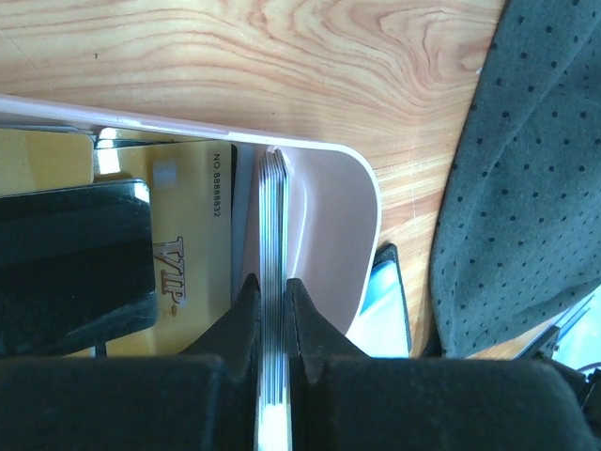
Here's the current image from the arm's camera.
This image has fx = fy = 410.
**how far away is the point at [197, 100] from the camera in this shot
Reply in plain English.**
5.9 inches, roughly.

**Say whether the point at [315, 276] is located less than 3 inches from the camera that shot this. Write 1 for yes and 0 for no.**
0

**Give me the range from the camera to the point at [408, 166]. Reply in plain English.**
Approximately 10.0 inches.

